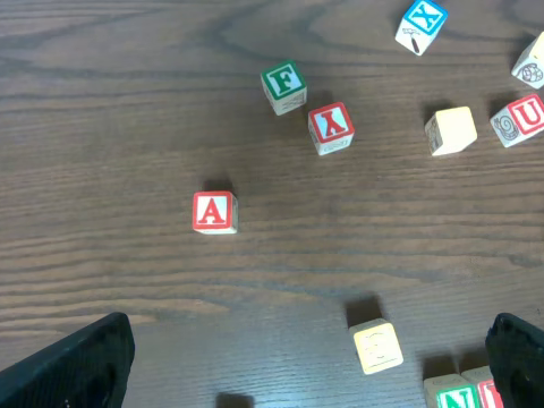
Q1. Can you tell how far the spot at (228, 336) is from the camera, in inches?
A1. 12.0 in

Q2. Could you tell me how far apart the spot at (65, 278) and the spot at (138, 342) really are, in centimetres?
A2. 8.4 cm

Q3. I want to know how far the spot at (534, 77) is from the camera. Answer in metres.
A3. 0.310 m

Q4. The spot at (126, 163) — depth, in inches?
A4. 13.4 in

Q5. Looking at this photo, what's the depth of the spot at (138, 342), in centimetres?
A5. 31.0 cm

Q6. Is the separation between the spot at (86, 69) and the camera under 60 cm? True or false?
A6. true

